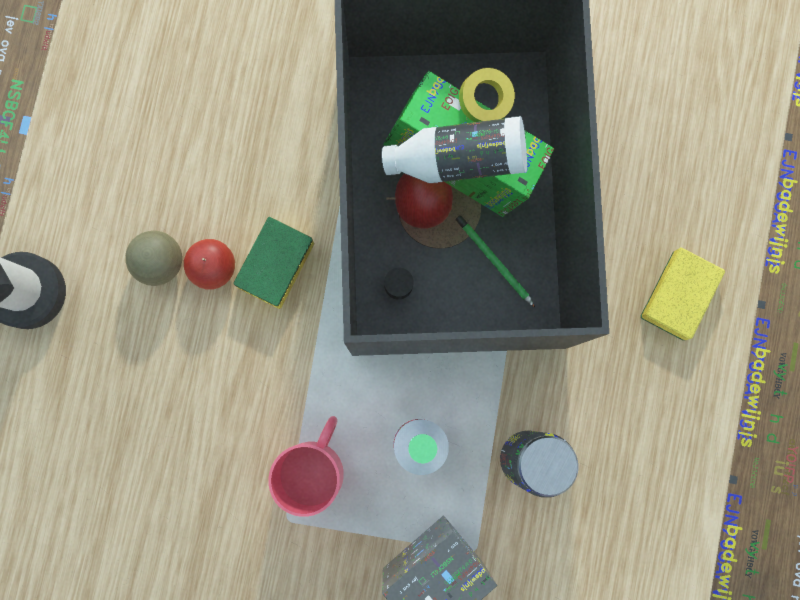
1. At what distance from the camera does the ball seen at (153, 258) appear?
107.7 cm
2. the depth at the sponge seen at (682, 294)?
111.6 cm
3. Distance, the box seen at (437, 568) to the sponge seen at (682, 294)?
44.1 cm
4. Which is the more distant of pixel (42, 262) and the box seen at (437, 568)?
Pixel (42, 262)
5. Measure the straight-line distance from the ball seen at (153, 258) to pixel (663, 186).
62.2 cm
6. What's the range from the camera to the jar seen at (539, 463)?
97.3 cm
